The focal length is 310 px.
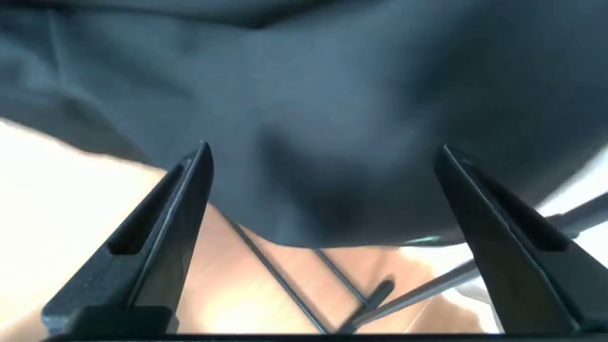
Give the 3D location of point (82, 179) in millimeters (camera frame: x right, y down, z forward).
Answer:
(-858, 29, 1165)

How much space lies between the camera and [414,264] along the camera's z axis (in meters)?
1.151

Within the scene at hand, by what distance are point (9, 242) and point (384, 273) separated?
129.0 centimetres

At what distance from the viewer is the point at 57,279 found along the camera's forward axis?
951 mm

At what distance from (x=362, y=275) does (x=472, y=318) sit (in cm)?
40.9

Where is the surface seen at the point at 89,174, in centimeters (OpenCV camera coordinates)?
(-83.9, 1.0, 118.1)

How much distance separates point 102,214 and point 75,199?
0.398 feet

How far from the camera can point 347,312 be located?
3.362ft

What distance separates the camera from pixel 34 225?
3.394 ft

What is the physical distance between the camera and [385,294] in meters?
1.052

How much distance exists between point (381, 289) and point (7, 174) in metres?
1.448

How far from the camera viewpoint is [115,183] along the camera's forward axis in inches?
46.26

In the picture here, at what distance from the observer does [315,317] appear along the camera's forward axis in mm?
995

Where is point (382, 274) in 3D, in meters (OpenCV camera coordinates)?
(0.291, 0.376, 1.113)

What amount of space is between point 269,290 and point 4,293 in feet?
2.649

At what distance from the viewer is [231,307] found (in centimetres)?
98.9

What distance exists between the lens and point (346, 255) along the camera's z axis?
113.4cm

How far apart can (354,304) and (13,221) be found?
121.1cm
